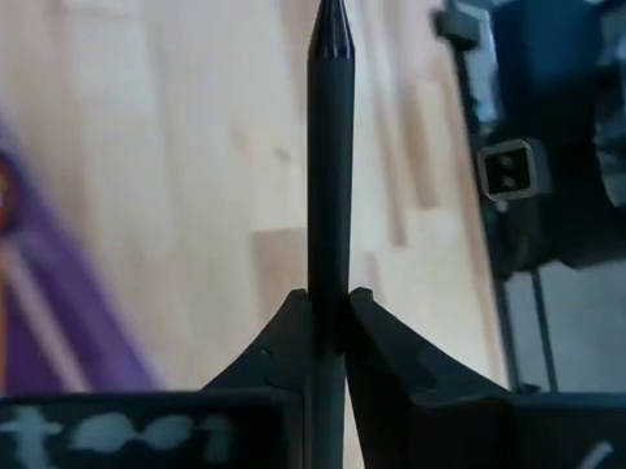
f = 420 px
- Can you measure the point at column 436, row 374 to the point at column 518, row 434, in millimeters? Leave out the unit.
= 25
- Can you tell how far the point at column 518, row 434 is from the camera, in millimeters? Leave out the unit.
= 40
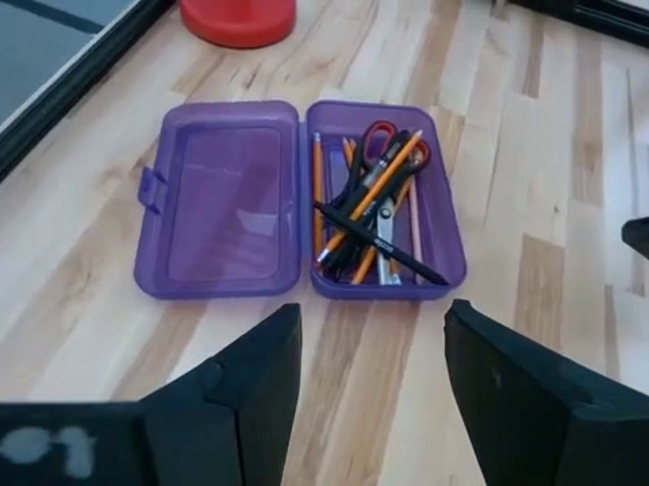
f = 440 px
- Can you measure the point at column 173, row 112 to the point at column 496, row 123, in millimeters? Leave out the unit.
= 380
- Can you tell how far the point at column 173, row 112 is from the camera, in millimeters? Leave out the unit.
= 464
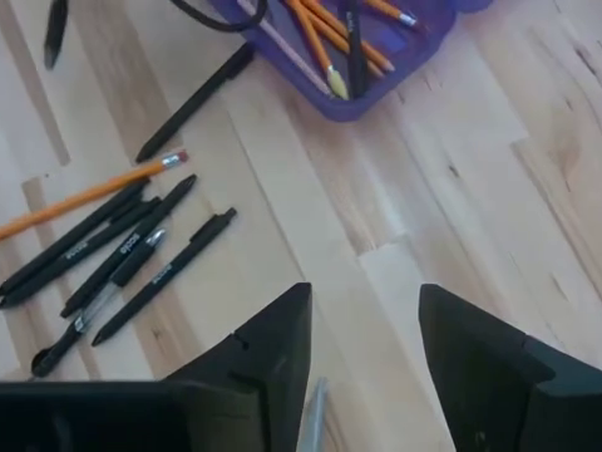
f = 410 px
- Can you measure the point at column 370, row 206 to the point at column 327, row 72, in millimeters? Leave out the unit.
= 118
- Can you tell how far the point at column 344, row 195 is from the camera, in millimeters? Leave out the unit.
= 328
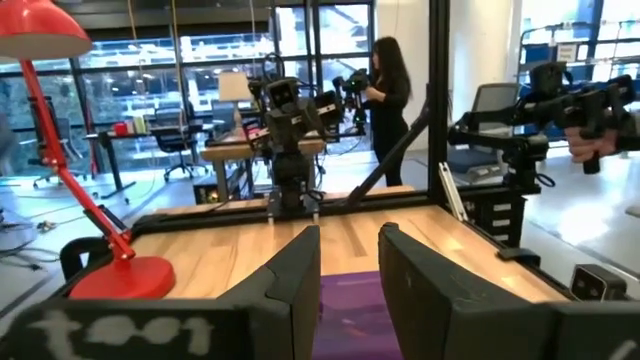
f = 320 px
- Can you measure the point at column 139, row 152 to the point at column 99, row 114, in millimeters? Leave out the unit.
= 684
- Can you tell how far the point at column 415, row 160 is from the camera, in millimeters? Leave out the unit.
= 3929
